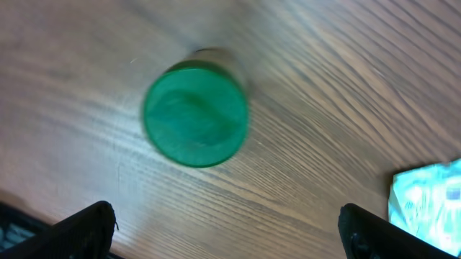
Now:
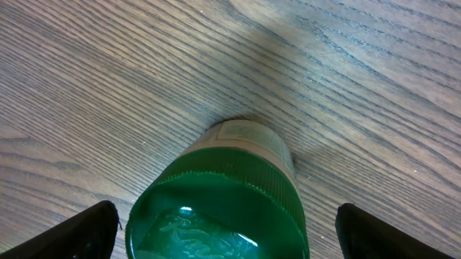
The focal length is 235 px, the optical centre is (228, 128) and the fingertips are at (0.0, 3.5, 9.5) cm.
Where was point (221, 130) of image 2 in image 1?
[200, 54]
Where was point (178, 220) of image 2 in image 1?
[178, 97]
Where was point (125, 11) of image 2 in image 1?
out of view
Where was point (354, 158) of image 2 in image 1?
[288, 89]
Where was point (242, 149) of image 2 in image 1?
[214, 62]
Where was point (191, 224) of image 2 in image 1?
[185, 100]
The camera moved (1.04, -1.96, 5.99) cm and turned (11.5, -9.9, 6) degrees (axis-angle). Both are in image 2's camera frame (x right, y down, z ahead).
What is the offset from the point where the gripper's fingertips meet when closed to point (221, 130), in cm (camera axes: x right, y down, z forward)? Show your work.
Match in image 1: (200, 54)
Lens distortion: small
With the camera's turn undone = (200, 54) rotated by (-11.5, 9.9, -6) degrees = (236, 105)
Parallax in y = 105 - 130 = -25 px
Pixels from centre = 105 - 128 = -23 px
Depth = (focal length × move down - pixels from centre × move ahead) / parallax = (235 × (-1.96) - (-23) × 5.99) / (-25) = (-460.6 - (-137.77)) / (-25) = -322.83 / (-25) = 12.9 cm
Right of the camera = (x - centre x) × depth / focal length = (221 - 228) × 12.9 / 235 = -0.4 cm
Down from the camera = (y - centre y) × depth / focal length = (130 - 128) × 12.9 / 235 = 0.1 cm
Offset = (right, down, depth) - fingertips = (-0.4, 0.1, 12.9) - (0.0, 3.5, 9.5) = (-0.4, -3.4, 3.4) cm
Between the fingers? no
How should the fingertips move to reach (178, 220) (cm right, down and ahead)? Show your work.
Match in image 1: (178, 97)
Lens distortion: small
With the camera's turn undone = (178, 97) rotated by (-11.5, 9.9, -6) degrees = (219, 148)
Parallax in y = 148 - 220 = -72 px
Pixels from centre = 148 - 128 = 20 px
Depth = (focal length × move down - pixels from centre × move ahead) / parallax = (235 × (-1.96) - 20 × 5.99) / (-72) = (-460.6 - 119.8) / (-72) = -580.4 / (-72) = 8.1 cm
Right of the camera = (x - centre x) × depth / focal length = (178 - 228) × 8.1 / 235 = -1.7 cm
Down from the camera = (y - centre y) × depth / focal length = (220 - 128) × 8.1 / 235 = 3.2 cm
Offset = (right, down, depth) - fingertips = (-1.7, 3.2, 8.1) - (0.0, 3.5, 9.5) = (-1.7, -0.3, -1.4) cm
Between the fingers? yes
